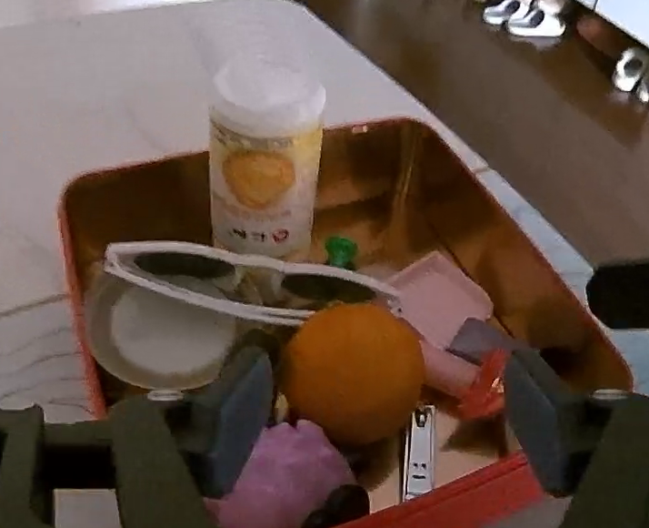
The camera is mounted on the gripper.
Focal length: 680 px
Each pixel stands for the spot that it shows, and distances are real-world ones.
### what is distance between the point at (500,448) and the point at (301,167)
About 15 centimeters.

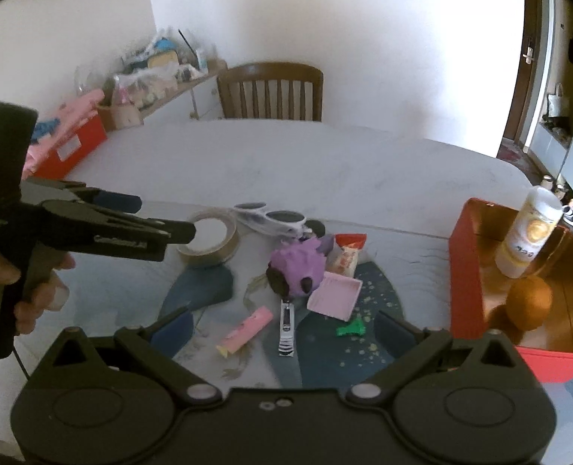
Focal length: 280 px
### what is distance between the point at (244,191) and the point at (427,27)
About 103 centimeters.

